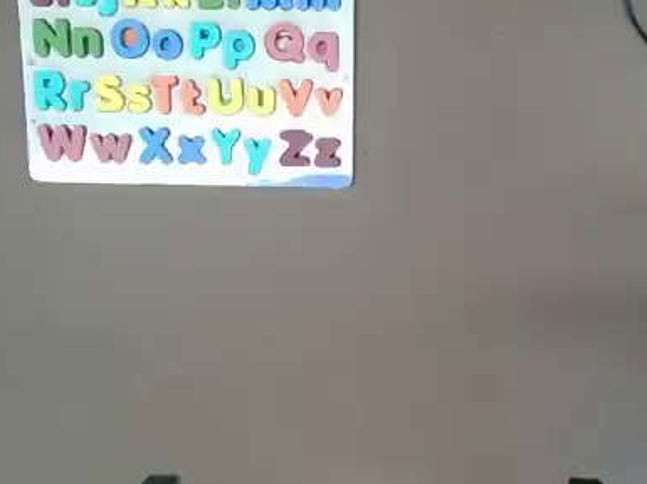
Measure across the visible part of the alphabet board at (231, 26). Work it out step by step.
True size ~ 30.1 cm
Opposite edges: (19, 26), (353, 26)
Size in the image = 353 - 19 = 334 px
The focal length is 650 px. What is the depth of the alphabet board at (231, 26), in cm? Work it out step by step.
Distance = focal length * true size / size in the image = 650 * 30.1 / 334 = 58.6 cm
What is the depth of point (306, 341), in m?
0.630
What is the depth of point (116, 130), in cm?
59.5
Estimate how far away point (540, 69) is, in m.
0.579
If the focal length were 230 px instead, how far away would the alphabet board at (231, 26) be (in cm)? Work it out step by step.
Distance = focal length * true size / size in the image = 230 * 30.1 / 334 = 20.7 cm
